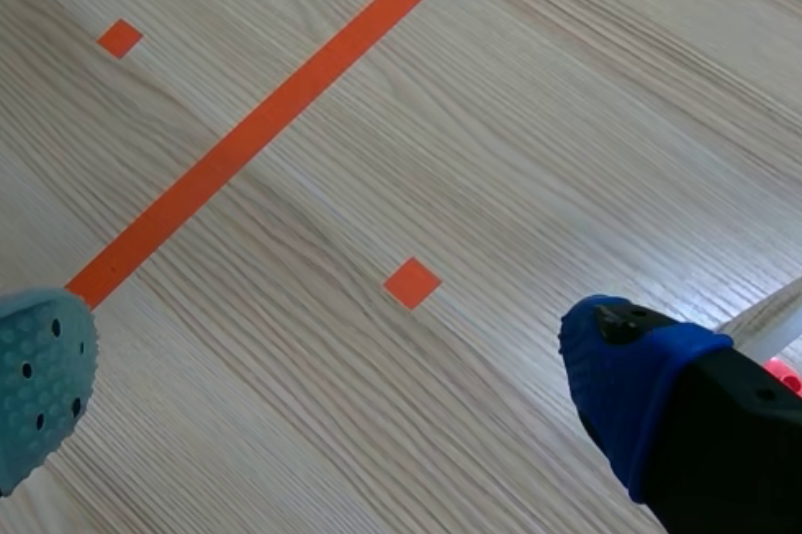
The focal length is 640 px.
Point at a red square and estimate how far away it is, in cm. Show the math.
Position in the image: (413, 280)
Edges: (396, 298), (426, 268)
Apparent size = √((426 - 396)² + (298 - 268)²) = 42 px
Physical size ≈ 2.0 cm
Depth = focal length × physical size / apparent size = 640 × 2.0 / 42 = 30.5 cm
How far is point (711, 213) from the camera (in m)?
0.30
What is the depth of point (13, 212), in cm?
32.4
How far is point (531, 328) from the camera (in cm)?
29.1
